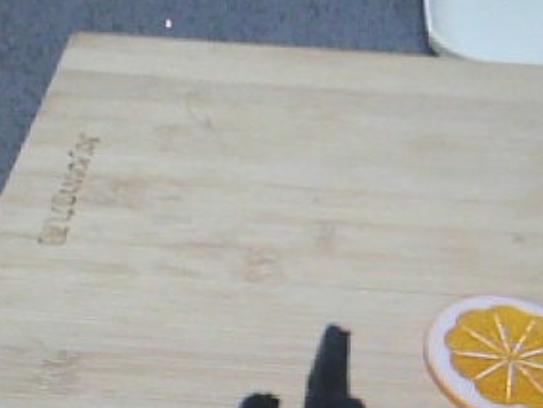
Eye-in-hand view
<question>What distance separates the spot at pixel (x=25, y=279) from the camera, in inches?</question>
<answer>Roughly 13.4 in from the viewpoint.</answer>
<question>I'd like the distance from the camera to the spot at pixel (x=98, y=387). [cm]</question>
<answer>Around 30.3 cm.</answer>
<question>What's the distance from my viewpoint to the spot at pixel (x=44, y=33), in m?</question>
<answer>Around 0.512 m.</answer>
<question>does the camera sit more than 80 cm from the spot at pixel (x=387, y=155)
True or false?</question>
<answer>False.</answer>
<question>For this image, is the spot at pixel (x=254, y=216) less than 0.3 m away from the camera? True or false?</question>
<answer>False.</answer>
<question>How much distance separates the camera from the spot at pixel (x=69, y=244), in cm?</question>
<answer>I'd say 35.5 cm.</answer>
